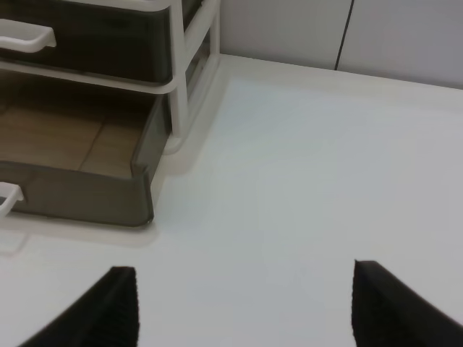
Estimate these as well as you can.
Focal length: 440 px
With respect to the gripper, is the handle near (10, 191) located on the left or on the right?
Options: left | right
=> left
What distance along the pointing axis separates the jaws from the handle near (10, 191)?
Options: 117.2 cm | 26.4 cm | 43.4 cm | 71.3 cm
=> 26.4 cm
